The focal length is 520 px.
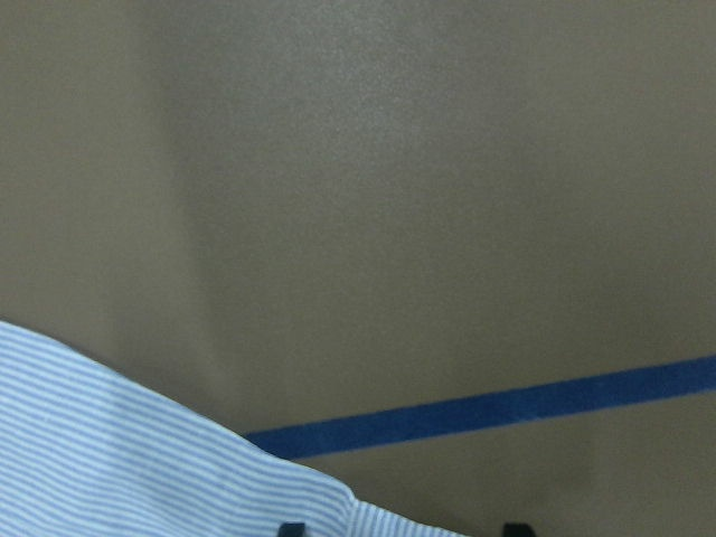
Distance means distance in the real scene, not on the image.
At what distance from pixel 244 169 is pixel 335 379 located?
7.1cm

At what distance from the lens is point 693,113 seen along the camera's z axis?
0.510 ft

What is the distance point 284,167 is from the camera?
6.32 inches

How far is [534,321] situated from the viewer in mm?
155

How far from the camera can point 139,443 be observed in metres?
0.154

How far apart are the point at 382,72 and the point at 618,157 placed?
3.00 inches

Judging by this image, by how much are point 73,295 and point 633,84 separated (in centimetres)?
18.5

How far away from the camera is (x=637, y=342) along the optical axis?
0.153 meters

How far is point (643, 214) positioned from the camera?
15.5 cm

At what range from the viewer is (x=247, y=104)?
0.532 ft

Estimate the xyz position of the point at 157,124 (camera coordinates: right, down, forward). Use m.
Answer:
(-0.064, -0.045, 0.163)

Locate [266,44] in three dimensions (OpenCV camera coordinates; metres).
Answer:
(-0.029, -0.070, 0.163)

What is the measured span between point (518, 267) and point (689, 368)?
0.189ft

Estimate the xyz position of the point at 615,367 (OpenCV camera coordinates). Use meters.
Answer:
(0.076, 0.030, 0.153)

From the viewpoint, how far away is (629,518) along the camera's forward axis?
0.151 m

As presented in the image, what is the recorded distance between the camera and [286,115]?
161 millimetres

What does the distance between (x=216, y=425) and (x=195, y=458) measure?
1.1 centimetres

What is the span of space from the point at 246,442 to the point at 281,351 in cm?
2.8
